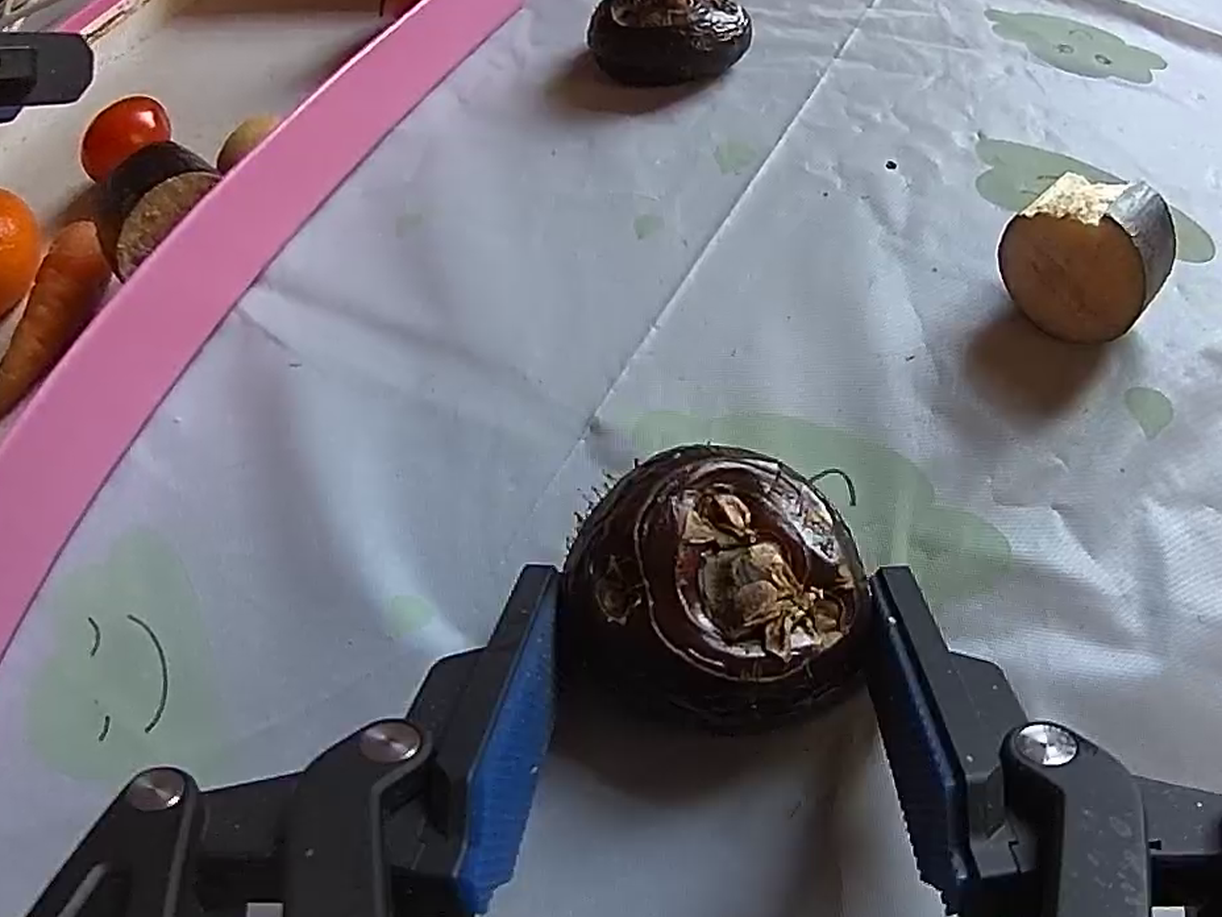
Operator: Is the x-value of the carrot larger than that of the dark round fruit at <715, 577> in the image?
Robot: no
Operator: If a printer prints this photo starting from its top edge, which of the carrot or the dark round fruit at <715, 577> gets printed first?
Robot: the carrot
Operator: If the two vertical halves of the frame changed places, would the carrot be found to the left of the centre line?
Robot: no
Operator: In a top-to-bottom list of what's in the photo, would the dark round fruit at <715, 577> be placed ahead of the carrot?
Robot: no
